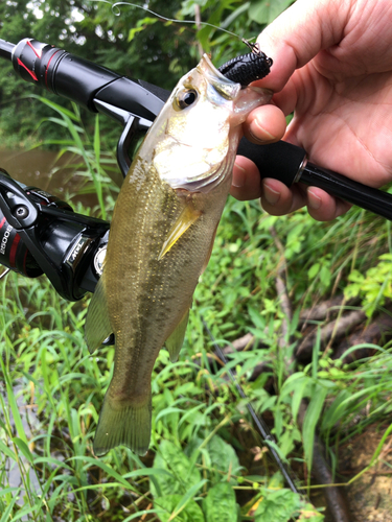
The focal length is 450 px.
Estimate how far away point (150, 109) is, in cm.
50.1
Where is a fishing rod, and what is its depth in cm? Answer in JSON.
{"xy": [256, 418], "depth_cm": 69.1}
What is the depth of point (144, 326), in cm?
46.4
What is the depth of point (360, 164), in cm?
60.9
